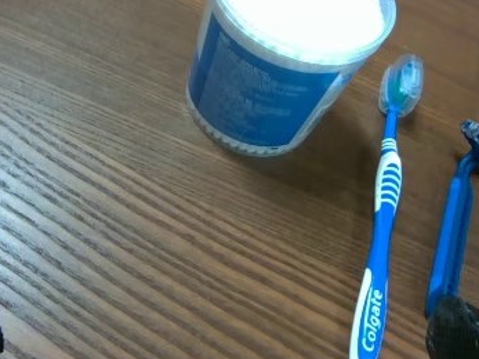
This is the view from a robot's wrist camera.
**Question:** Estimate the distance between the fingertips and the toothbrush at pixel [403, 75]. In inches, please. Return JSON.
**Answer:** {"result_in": 8.6}

